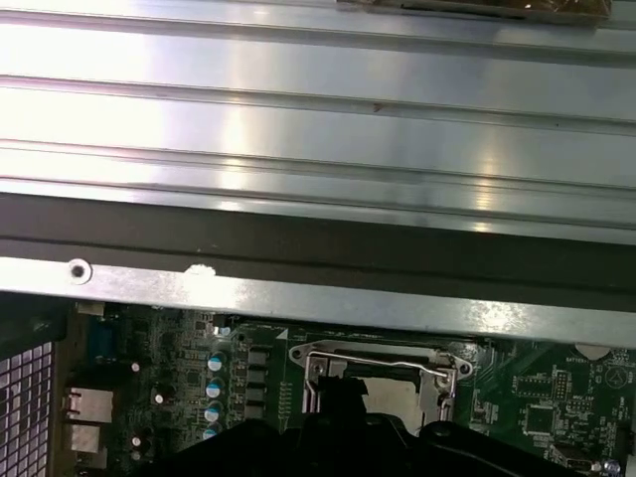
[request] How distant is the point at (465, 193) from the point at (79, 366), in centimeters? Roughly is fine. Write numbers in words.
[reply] Twenty-four centimetres
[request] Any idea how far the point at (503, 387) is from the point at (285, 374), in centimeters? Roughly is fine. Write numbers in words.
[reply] Twelve centimetres
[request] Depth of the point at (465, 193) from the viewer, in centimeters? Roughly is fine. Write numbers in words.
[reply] Twenty-four centimetres
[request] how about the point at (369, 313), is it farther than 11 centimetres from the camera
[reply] No
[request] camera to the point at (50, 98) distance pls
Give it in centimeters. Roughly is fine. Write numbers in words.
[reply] Twenty-four centimetres
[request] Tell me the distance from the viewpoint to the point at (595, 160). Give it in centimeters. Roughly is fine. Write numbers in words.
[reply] Twenty-three centimetres
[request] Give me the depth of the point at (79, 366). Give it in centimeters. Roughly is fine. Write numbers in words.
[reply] Twenty-one centimetres
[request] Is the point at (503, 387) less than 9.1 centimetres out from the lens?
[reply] No
